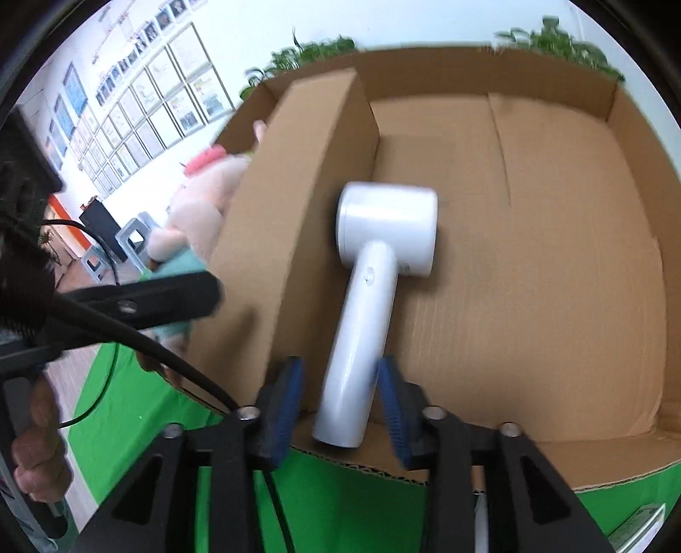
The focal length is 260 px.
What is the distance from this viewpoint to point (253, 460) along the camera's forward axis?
2.65 inches

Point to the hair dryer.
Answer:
[379,272]

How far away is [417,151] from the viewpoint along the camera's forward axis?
214 millimetres

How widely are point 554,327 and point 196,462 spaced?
8.36 inches

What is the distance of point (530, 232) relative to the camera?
15.5cm

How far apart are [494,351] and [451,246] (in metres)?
0.081

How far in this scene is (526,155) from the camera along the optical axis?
16.8cm

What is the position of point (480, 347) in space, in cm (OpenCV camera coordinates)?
(9.3, 3.8, 15.1)

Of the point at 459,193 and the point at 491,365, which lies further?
the point at 459,193

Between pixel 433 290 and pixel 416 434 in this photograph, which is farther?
pixel 433 290

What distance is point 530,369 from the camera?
0.132m

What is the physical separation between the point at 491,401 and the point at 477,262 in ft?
0.319

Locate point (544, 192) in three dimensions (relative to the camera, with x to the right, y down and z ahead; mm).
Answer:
(171, -81, 155)

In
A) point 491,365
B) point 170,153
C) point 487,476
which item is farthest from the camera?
point 170,153

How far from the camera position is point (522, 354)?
5.41 inches

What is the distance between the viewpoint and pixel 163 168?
1.394 meters

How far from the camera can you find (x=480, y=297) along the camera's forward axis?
0.526 ft

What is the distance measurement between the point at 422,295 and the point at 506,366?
0.078 metres
